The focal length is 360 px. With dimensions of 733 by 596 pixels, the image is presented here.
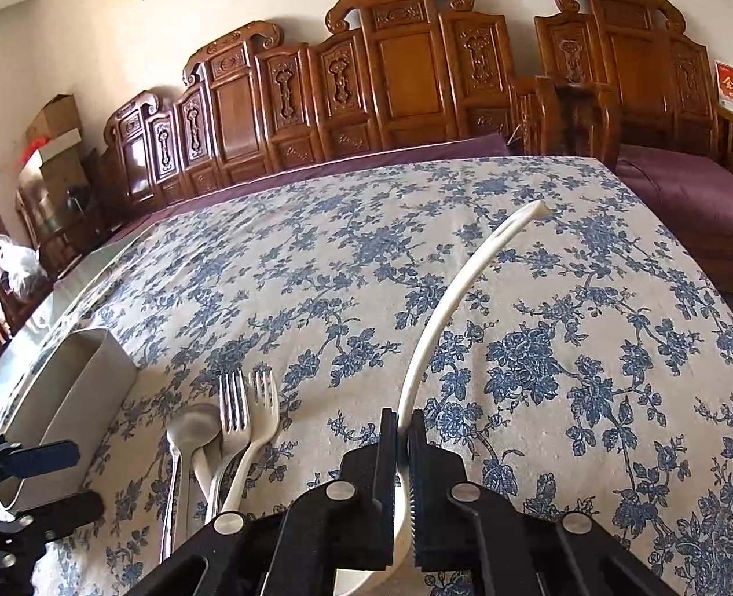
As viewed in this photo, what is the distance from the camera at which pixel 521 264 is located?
11.43 inches

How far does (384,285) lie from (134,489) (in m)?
0.266

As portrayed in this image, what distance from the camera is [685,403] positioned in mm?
143

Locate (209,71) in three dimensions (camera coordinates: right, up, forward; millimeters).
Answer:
(-695, 989, 1209)

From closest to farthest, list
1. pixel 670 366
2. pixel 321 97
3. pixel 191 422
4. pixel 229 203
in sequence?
pixel 670 366 < pixel 191 422 < pixel 229 203 < pixel 321 97

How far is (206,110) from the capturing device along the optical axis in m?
1.300

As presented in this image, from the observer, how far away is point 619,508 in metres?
0.117

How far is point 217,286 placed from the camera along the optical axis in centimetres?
38.9

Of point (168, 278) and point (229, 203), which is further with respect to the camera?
point (229, 203)

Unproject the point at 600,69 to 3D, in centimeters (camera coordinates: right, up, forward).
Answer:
(74.8, 80.8, 82.5)

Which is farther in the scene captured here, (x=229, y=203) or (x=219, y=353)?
(x=229, y=203)

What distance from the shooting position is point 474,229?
35.5cm

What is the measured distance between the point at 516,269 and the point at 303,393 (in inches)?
7.87

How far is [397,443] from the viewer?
10.6cm

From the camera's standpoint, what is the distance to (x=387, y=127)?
3.782 feet

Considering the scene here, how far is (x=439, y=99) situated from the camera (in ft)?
3.474

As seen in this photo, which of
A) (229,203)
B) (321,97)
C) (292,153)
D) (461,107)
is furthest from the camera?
(292,153)

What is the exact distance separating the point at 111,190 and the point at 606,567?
2.337 metres

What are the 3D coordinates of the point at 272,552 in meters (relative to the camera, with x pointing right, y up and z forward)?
(-0.023, -0.055, 0.063)

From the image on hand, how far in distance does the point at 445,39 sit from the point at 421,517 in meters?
1.306

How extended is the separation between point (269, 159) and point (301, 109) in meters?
0.243

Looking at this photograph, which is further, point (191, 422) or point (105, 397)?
point (105, 397)

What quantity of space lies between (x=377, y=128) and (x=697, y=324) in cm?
117.8
